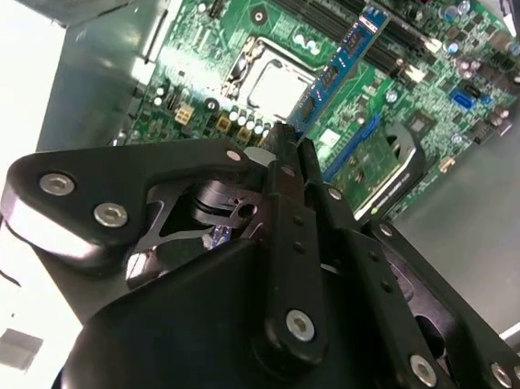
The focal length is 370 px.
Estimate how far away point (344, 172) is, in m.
0.28
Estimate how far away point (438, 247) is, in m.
0.28
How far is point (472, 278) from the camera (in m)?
0.24
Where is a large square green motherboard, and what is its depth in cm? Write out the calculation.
Position in the image: (260, 26)
Edges: (171, 26), (494, 133)
Size in pixels = √((494 - 171)² + (133 - 26)²) = 340 px
Actual size ≈ 25.0 cm
Distance = focal length × actual size / size in pixels = 370 × 25.0 / 340 = 27.2 cm
